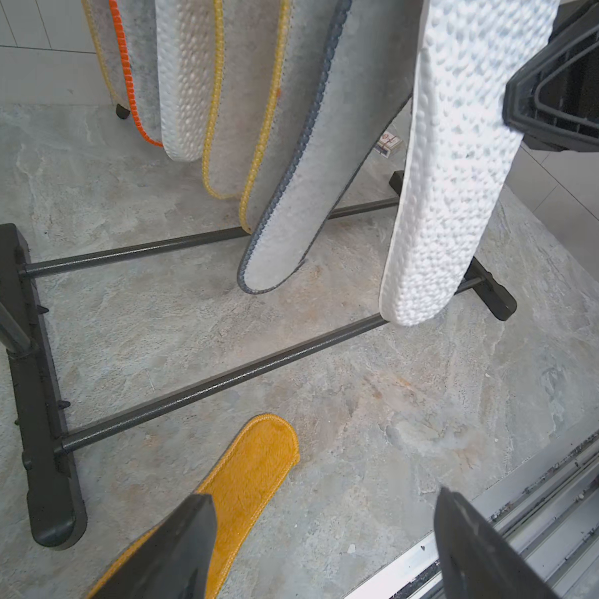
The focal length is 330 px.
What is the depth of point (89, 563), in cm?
25.0
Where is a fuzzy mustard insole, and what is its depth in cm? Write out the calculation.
Location: (242, 483)
Edges: (202, 483), (258, 517)
Apparent size = √((258 - 202)² + (517 - 483)²) = 66 px
Actual size ≈ 5.6 cm
Distance from the camera = focal length × actual size / apparent size = 330 × 5.6 / 66 = 28.0 cm
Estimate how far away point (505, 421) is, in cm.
41.8
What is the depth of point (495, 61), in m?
0.137
